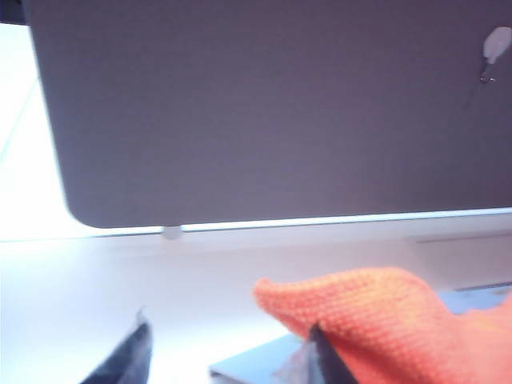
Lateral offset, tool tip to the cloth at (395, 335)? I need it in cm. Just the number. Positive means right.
3.8
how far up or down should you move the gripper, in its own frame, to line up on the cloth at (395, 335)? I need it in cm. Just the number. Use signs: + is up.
1.3
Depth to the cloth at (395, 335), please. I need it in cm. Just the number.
8.0
